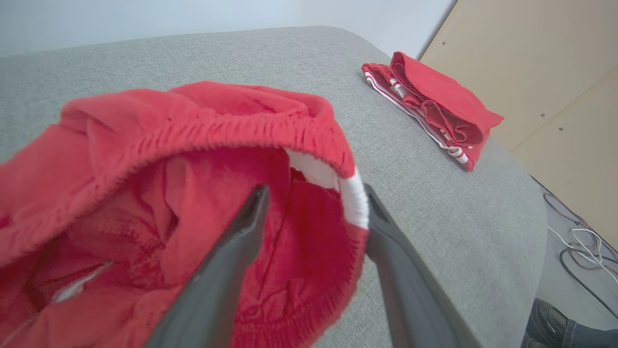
I need to know which is nearer the camera, the surface at (477, 171) or the surface at (499, 267). Answer in a sentence. -> Between the surface at (477, 171) and the surface at (499, 267), the one closer to the camera is the surface at (499, 267).
what is distance between the surface at (445, 280) and the surface at (499, 267)
Answer in a sentence. -> Between the surface at (445, 280) and the surface at (499, 267), the distance is 8.1 centimeters.
Compute the depth of the surface at (432, 127) in camera coordinates. Answer in a sentence. -> From the lens, the surface at (432, 127) is about 28.6 centimeters away.
Estimate the real-world distance between the surface at (432, 127) and the surface at (336, 79). Answer in a sentence. -> The 3D distance between the surface at (432, 127) and the surface at (336, 79) comes to 13.1 centimeters.
distance camera the surface at (445, 280)
Answer in a sentence. -> The distance between the lens and the surface at (445, 280) is 18.8 centimeters.
how far away is the surface at (477, 171) from the surface at (396, 249)
Answer in a sentence. -> The surface at (396, 249) and the surface at (477, 171) are 28.1 centimeters apart.
camera to the surface at (336, 79) distance pls
Answer in a sentence. -> The image puts the surface at (336, 79) at a depth of 29.3 centimeters.
